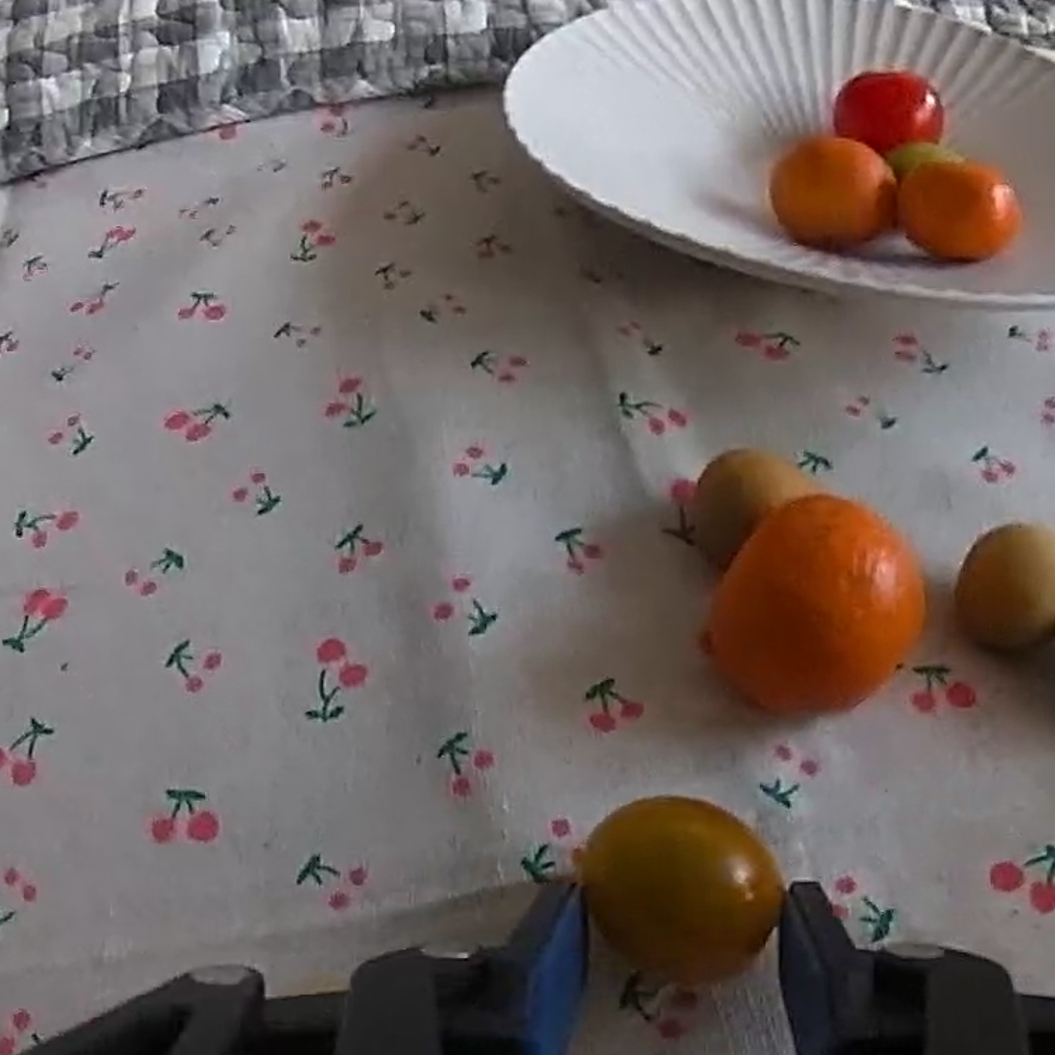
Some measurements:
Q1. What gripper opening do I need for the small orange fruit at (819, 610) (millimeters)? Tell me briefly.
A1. Just about 36 millimetres.

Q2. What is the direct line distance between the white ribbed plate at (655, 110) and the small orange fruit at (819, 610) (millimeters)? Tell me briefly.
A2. Estimated: 220 millimetres.

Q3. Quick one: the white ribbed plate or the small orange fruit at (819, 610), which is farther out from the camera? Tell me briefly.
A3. The white ribbed plate is deeper.

